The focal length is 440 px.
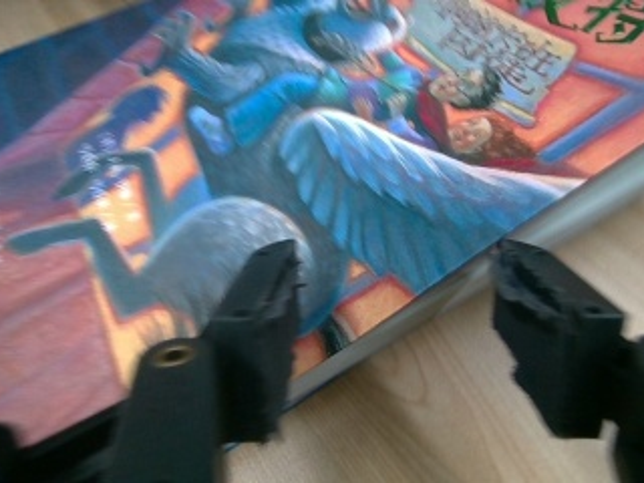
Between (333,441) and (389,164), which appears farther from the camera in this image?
(333,441)

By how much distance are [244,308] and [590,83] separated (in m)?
0.133

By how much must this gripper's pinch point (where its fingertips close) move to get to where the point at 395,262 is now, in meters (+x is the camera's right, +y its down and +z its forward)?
(0.001, -0.003, 0.004)

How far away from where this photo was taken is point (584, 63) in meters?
0.140

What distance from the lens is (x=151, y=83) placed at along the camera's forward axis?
158mm

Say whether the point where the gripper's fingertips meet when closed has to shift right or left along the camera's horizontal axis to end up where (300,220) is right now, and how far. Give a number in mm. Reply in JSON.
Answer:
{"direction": "left", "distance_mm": 24}

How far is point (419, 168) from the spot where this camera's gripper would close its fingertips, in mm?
30

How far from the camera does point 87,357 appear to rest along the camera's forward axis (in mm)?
98

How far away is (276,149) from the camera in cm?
13.0

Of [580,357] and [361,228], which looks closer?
[580,357]

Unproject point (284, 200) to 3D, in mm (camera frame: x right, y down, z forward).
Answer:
(-10, -11, 117)

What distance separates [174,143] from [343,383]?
0.319 feet

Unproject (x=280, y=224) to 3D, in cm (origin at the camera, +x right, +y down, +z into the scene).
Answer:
(-1.0, -0.4, 11.2)

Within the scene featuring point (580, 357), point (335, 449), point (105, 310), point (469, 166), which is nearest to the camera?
point (580, 357)

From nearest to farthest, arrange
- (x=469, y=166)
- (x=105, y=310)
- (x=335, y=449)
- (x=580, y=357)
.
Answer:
1. (x=580, y=357)
2. (x=105, y=310)
3. (x=469, y=166)
4. (x=335, y=449)

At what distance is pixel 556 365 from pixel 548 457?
9.2 centimetres

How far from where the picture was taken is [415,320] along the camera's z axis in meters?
0.138

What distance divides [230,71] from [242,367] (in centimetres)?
11.9

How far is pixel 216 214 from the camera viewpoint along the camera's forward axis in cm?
11.8

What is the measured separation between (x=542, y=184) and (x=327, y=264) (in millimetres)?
67

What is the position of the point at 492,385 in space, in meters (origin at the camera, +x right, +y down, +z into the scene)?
(0.060, 0.050, 0.148)

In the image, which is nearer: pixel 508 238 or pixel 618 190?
pixel 508 238

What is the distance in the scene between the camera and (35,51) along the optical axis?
0.178 m

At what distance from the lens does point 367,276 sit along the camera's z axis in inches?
4.53

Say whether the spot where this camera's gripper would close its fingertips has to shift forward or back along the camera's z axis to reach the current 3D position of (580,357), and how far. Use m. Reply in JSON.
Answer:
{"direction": "back", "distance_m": 0.046}

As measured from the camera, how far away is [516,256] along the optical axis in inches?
3.46

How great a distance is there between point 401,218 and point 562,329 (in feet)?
0.199
